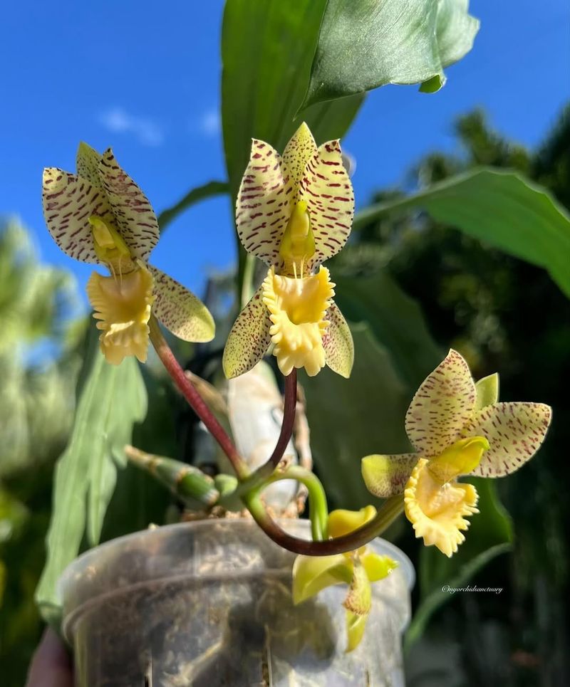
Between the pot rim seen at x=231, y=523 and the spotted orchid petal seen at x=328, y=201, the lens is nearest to the spotted orchid petal.
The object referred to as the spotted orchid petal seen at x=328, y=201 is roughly 3 centimeters long.
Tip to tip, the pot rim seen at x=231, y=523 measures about 10 centimeters.
